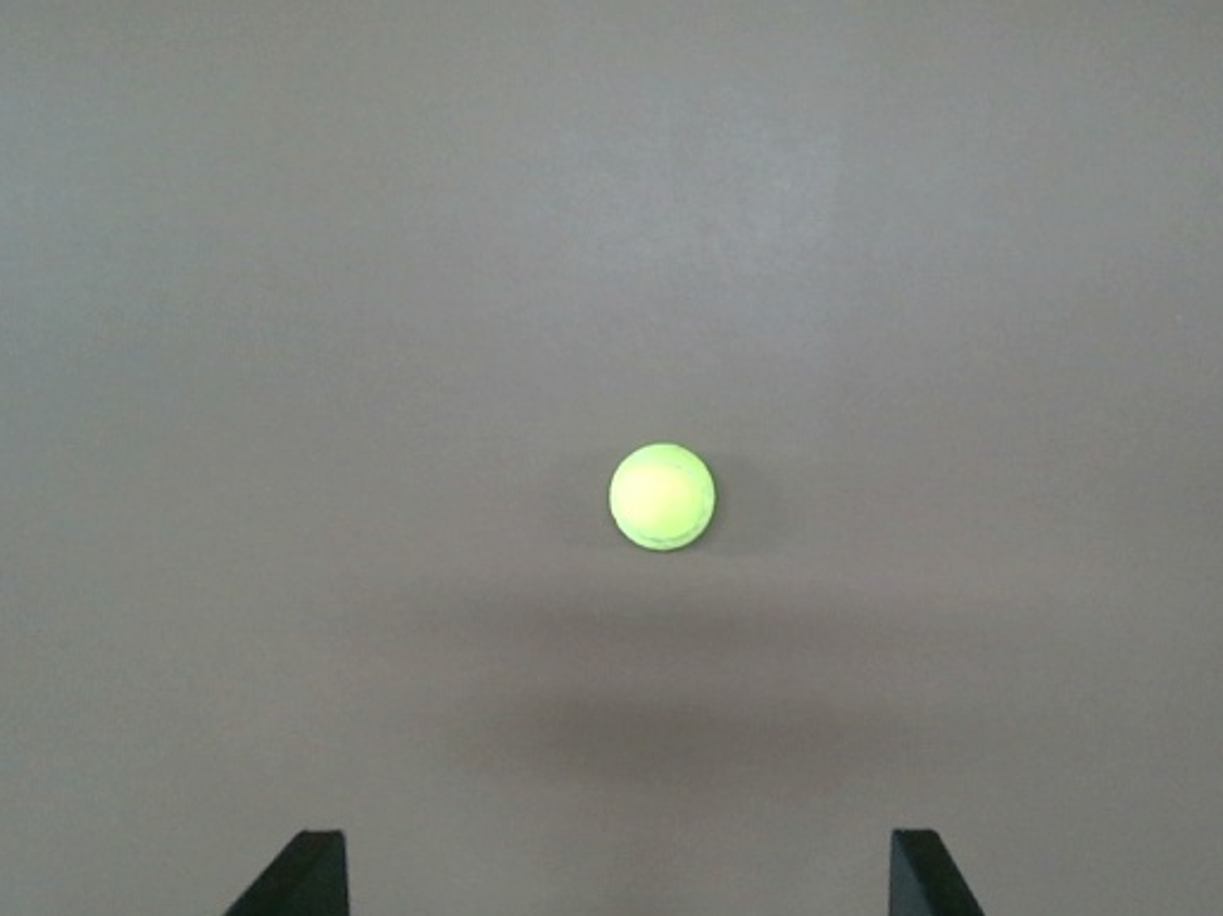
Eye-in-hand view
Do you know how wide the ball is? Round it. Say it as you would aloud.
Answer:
seven centimetres
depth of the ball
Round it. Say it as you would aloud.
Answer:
fifty-six centimetres
